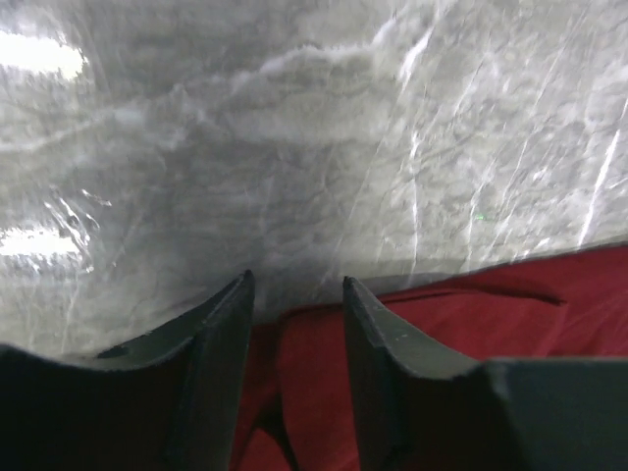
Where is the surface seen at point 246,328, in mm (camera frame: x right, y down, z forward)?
(-23, 31, 133)

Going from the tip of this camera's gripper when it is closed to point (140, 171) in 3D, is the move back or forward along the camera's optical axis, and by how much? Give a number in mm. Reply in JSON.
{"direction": "back", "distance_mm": 26}

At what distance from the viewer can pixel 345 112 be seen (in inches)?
5.56

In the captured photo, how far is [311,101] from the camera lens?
135 mm

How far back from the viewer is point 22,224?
116 mm

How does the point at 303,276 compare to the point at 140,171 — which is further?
the point at 303,276

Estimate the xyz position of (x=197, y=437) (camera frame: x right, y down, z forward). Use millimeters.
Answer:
(-24, 42, 80)

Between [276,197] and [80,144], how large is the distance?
0.065 metres

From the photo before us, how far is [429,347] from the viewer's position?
8.1cm

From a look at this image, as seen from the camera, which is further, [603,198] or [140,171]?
[603,198]

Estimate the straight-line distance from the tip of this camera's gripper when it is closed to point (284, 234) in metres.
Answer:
0.020

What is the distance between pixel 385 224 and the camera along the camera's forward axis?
16.8cm

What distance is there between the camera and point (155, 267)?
0.449ft

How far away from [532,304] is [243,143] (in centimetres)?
17.9

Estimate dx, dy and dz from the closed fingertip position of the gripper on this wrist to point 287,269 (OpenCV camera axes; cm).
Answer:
(-0.4, -0.5, 0.9)

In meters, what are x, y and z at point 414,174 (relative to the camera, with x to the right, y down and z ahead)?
(0.043, -0.027, 0.164)

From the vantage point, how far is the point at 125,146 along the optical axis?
118 millimetres

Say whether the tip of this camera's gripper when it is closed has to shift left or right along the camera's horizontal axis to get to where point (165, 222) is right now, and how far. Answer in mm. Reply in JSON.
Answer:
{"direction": "left", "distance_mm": 45}

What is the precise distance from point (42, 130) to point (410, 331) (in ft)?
0.378

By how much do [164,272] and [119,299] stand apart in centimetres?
1.8

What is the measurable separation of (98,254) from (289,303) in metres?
0.076

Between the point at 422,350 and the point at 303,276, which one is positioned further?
the point at 303,276

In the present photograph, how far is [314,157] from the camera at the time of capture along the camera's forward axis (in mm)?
144

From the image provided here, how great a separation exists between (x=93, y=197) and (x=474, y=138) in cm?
15.2

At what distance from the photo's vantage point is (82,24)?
0.103m

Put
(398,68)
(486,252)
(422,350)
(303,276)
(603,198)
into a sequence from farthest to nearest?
(603,198) → (486,252) → (303,276) → (398,68) → (422,350)

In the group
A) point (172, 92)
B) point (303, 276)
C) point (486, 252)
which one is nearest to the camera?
point (172, 92)
